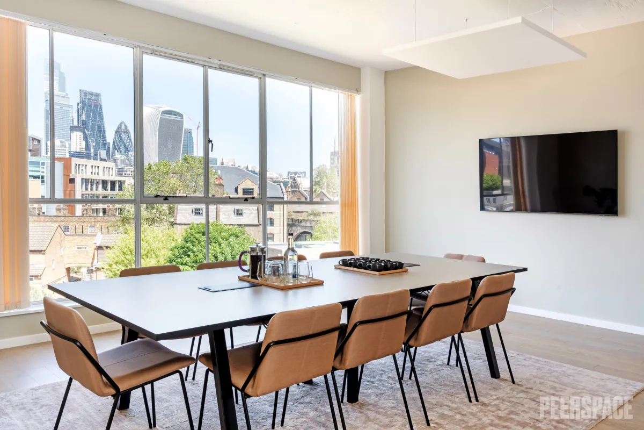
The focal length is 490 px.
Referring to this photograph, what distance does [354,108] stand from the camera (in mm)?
7219

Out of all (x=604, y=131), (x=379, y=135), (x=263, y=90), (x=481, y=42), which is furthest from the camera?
(x=379, y=135)

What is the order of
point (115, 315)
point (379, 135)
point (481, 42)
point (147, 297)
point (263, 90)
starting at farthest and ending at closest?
point (379, 135) → point (263, 90) → point (481, 42) → point (147, 297) → point (115, 315)

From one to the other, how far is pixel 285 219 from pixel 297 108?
1517 mm

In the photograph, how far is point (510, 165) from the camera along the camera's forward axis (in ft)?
19.6

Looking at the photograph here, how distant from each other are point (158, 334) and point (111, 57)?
3989mm

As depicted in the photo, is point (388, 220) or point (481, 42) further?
point (388, 220)

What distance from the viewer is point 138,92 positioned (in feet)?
16.7

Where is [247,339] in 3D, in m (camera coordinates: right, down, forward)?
(-0.69, 1.15, 4.56)

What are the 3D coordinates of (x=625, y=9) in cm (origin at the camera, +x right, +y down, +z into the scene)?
(290, -196, 469)

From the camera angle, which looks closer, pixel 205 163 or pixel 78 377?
pixel 78 377

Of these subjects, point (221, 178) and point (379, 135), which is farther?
point (379, 135)

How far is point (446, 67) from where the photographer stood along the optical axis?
4.51m

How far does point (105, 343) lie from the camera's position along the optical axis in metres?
4.47

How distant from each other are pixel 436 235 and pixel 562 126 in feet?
6.93

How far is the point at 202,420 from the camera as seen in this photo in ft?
9.56

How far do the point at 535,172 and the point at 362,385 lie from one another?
11.7 ft

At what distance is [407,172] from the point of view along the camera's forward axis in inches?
280

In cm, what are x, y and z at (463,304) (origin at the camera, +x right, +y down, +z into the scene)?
(90, 56, 310)

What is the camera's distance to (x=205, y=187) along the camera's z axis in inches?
223

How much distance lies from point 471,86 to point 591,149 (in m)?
1.75

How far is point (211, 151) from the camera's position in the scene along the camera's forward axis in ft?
18.8

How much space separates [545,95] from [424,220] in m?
2.23
